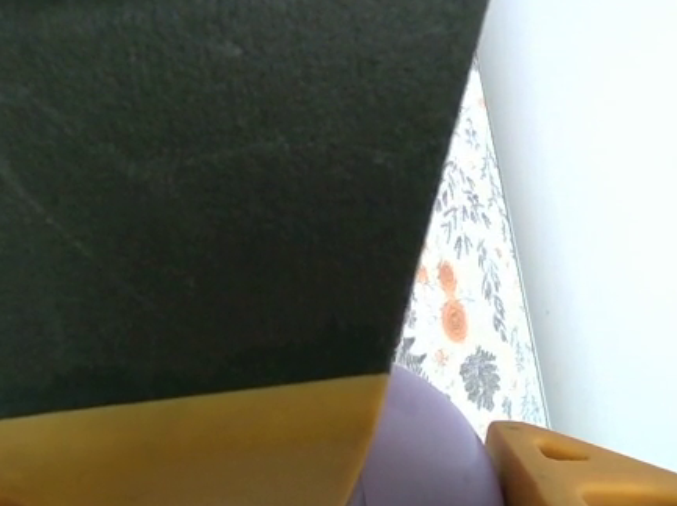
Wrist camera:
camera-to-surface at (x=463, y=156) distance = 641 millimetres.
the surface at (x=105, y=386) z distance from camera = 47 millimetres.
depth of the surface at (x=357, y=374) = 48 millimetres.
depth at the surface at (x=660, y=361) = 617 millimetres.
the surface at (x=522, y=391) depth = 618 millimetres.
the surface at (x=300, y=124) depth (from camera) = 42 millimetres.
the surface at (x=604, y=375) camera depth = 655 millimetres.
